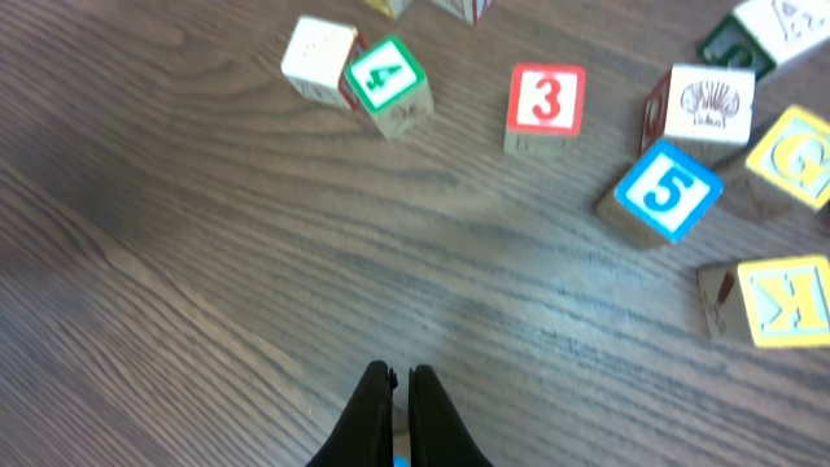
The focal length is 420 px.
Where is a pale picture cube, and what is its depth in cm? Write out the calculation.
Position in the image: (384, 75)
Edge pixels: (368, 51), (416, 122)
Apparent size = sqrt((416 - 368)^2 + (122 - 51)^2) = 86 px
Physical size ≈ 4.0 cm
Distance = focal length * physical size / apparent size = 420 * 4.0 / 86 = 19.5 cm
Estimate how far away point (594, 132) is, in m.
0.199
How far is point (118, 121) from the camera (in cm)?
24.8
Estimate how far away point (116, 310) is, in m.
0.227
